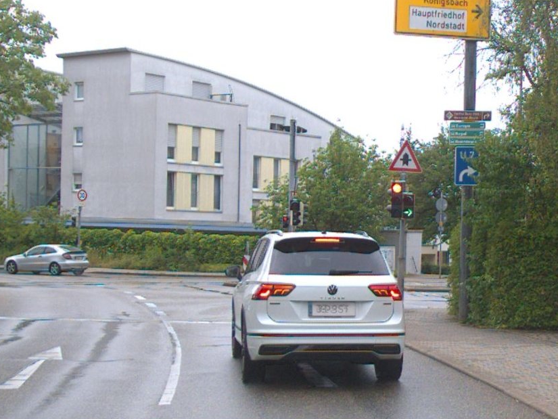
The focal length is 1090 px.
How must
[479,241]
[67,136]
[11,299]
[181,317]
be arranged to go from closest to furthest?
[479,241]
[181,317]
[11,299]
[67,136]

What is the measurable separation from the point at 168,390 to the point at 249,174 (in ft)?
202

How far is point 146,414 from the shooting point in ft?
33.5

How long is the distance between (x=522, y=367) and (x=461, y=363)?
0.92m

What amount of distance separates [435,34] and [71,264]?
33.3m

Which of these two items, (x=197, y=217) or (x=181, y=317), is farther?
(x=197, y=217)

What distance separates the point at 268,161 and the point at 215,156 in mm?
5027

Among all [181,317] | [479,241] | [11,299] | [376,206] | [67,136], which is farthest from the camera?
[67,136]

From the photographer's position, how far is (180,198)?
68.6 m

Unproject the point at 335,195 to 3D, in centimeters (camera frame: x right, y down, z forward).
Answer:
(272, -66, 5237)

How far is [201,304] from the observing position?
2865 cm

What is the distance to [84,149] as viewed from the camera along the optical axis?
71.6 metres

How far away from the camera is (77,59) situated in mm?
72144

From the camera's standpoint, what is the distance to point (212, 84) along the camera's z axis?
7398cm

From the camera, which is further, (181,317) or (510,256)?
(181,317)

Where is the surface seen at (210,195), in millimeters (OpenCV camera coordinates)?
(-4309, -813, 70597)

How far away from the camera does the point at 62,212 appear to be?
7275cm

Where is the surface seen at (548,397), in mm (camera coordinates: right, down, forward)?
(2695, 1797, 10721)

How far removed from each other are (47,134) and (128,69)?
12873 mm

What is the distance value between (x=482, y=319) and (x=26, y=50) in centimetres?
1094

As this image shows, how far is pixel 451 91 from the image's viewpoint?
90.7 ft

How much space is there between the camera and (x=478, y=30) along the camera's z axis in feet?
72.1

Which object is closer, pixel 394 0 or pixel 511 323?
pixel 511 323
